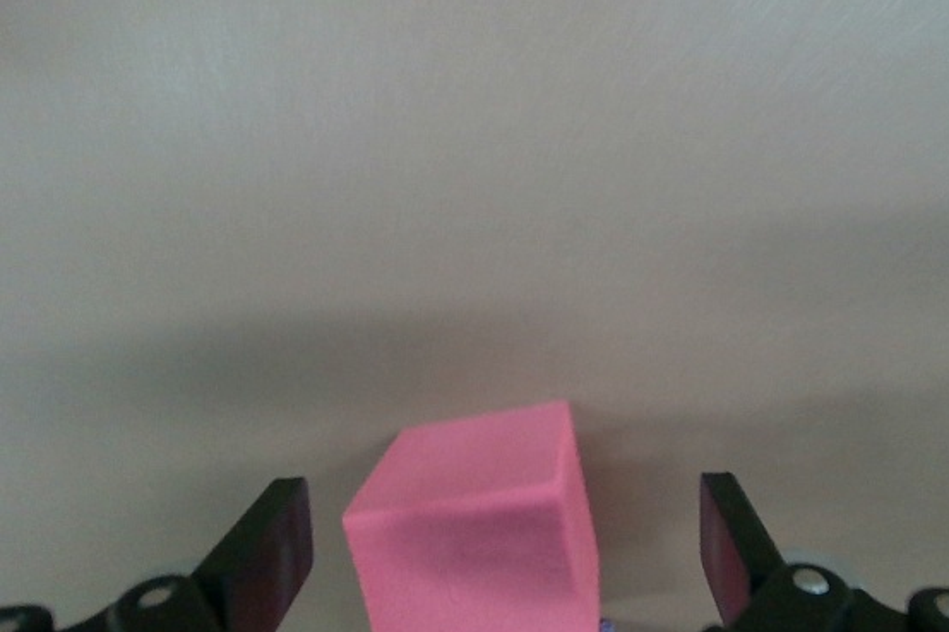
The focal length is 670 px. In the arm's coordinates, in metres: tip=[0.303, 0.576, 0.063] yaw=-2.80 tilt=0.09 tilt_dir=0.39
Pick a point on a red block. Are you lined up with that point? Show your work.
Red block: pixel (480, 540)
Where the gripper would land: (514, 464)
Error right in the picture: about -0.007 m
Error up in the picture: about -0.014 m
Picture right, in the arm's axes = (cos(yaw), sin(yaw)) = (cos(-2.80), sin(-2.80)) = (-0.942, -0.335)
Picture up, in the arm's axes = (-sin(yaw), cos(yaw)) = (0.335, -0.942)
Move = error right * picture right + error up * picture up = -0.007 * (-0.942, -0.335) + (-0.014) * (0.335, -0.942) = (0.002, 0.016) m
Goal = tip + move = (0.303, 0.576) + (0.002, 0.016) = (0.305, 0.592) m
Distance to move = sqrt(0.002^2 + 0.016^2) = 0.016 m
Lined up (within 0.02 m)? 0.016 < 0.02, so yes
